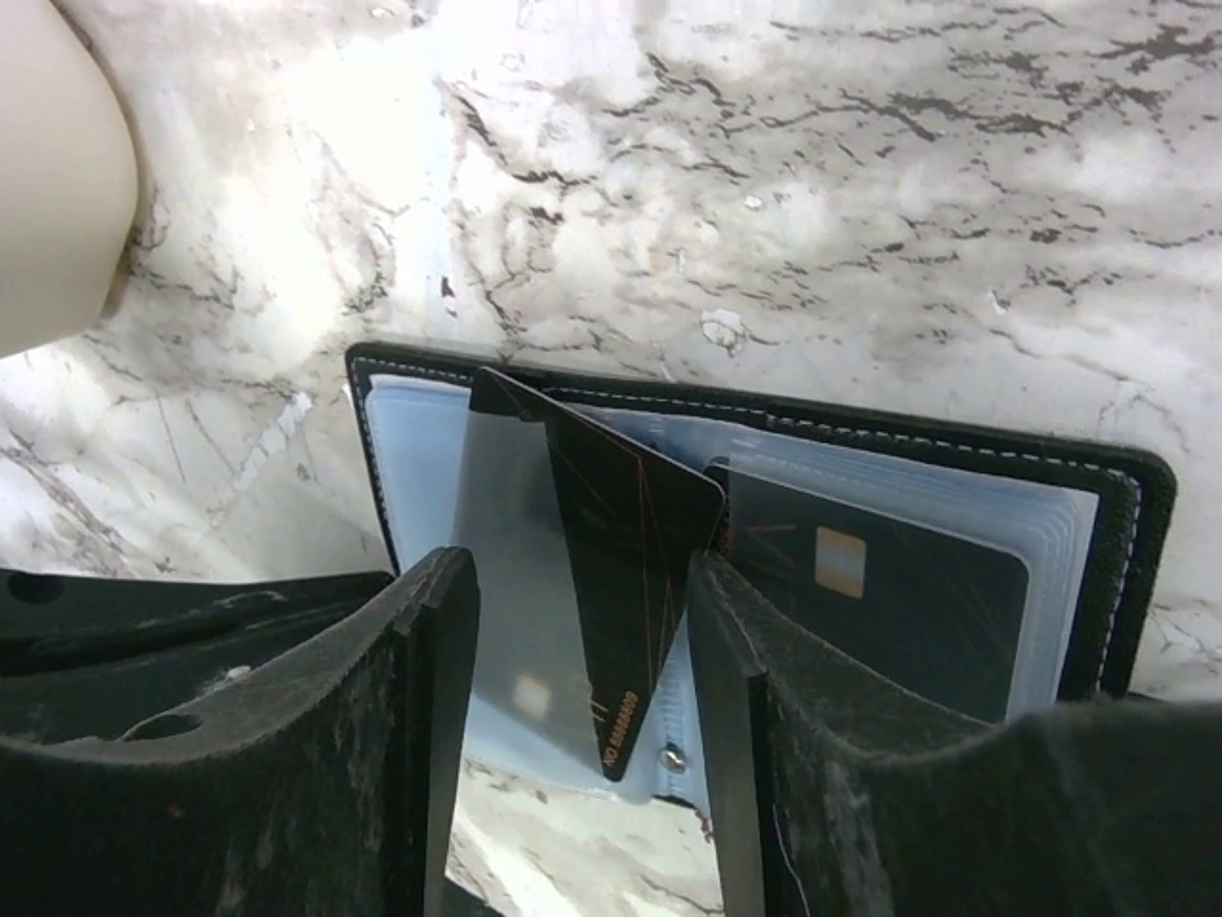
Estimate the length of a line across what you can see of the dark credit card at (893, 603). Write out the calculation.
Real span ≈ 4.9 cm
Edges: (723, 549), (1016, 643)
Span in the image = sqrt((1016 - 723)^2 + (643 - 549)^2) = 308 px
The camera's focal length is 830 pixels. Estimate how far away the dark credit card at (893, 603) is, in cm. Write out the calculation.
Depth = focal length * real span / span in the image = 830 * 4.9 / 308 = 13.2 cm
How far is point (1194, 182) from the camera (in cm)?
9.7
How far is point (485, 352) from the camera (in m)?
0.170
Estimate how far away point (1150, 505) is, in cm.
11.2
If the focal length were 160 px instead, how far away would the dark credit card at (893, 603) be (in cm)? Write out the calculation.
Depth = focal length * real span / span in the image = 160 * 4.9 / 308 = 2.5 cm
